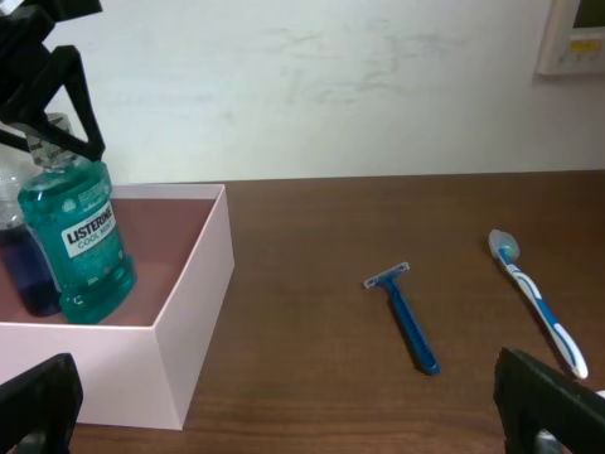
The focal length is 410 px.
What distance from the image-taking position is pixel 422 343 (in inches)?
12.49

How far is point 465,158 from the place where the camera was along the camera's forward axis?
629 mm

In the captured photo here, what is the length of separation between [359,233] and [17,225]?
1.119ft

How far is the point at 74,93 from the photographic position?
26.9 centimetres

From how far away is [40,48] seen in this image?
238mm

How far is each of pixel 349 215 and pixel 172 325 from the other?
0.33m

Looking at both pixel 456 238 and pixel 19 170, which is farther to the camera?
pixel 456 238

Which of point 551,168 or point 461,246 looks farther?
point 551,168

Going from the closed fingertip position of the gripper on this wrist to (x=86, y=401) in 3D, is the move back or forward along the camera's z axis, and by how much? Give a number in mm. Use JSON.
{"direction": "forward", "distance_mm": 151}

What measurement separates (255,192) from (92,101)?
0.867ft

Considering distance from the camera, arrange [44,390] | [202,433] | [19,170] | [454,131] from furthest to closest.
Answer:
[454,131]
[19,170]
[202,433]
[44,390]

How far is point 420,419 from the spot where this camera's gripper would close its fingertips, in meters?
0.22

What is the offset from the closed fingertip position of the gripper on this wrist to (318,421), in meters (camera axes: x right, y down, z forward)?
(0.016, 0.094, 0.175)

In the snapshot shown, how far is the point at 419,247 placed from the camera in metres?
0.46

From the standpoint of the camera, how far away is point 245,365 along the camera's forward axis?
311 mm

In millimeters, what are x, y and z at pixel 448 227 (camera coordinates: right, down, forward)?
(171, 1, 494)

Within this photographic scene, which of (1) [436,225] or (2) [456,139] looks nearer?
(1) [436,225]

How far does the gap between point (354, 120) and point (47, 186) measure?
0.42 metres

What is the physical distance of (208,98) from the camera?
0.57 metres

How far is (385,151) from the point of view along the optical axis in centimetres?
61.9

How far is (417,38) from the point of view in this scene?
53.9cm

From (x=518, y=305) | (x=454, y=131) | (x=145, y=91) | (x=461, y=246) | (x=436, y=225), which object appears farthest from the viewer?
(x=454, y=131)

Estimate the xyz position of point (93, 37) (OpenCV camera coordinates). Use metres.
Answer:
(-0.275, -0.251, 0.519)

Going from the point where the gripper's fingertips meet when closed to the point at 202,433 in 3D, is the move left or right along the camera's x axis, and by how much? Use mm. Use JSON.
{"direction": "left", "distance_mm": 59}

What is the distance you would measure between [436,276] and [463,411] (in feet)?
0.50

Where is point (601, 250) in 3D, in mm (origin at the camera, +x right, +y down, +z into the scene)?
(315, 25, 449)

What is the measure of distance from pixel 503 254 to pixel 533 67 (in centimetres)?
30.1
